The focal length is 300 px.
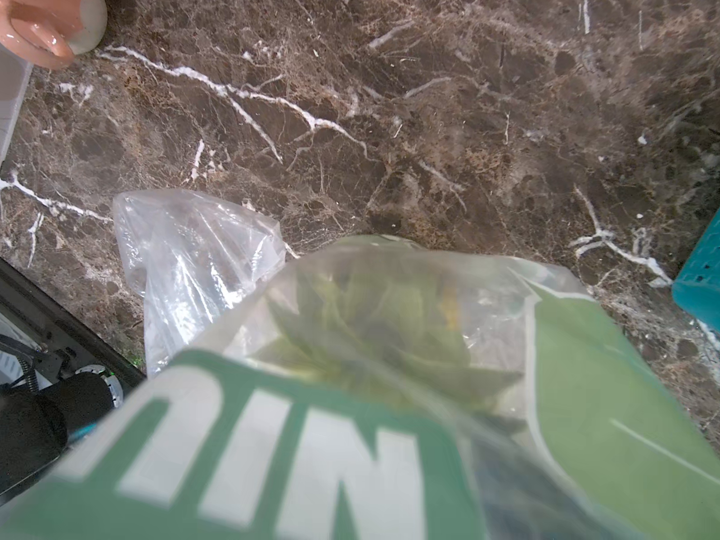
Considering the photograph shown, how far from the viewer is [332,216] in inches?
11.72

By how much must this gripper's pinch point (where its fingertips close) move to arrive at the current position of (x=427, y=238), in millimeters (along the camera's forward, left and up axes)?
(190, -65, 78)

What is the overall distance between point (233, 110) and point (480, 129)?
23.9 cm

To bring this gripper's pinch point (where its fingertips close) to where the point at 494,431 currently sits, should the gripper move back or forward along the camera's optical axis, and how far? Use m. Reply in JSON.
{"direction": "forward", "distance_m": 0.053}

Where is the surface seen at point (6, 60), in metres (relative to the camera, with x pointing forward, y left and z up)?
(0.363, 0.438, 0.242)

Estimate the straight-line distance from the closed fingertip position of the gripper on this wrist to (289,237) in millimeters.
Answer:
237

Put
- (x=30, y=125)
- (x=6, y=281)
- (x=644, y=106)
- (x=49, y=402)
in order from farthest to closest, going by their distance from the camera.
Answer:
(x=6, y=281) → (x=30, y=125) → (x=49, y=402) → (x=644, y=106)

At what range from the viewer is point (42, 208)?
0.354 m

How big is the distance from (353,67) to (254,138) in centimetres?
11.4

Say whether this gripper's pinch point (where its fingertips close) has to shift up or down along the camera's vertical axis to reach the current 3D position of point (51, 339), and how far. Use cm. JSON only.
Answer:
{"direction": "down", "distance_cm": 2.9}

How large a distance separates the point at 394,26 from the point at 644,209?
0.258 m

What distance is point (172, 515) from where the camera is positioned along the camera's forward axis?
0.065 meters

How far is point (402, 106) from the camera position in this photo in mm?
275

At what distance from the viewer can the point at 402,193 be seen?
0.285 m

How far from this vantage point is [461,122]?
269 mm

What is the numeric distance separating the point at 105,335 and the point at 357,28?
425 mm

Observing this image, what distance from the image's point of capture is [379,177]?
0.286 m

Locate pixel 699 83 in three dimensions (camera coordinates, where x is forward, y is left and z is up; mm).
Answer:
(239, -265, 136)

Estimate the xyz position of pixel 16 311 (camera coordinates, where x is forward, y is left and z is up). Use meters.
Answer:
(0.369, 0.431, -0.049)

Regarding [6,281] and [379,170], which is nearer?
[379,170]

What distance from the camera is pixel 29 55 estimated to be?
0.251 metres

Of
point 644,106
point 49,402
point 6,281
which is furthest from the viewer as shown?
point 6,281

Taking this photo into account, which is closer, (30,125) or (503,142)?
(503,142)

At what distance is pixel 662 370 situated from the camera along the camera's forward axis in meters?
0.268

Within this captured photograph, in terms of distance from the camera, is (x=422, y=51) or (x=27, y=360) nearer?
(x=422, y=51)

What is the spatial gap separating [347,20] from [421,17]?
0.066 meters

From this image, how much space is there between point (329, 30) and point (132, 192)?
0.258 metres
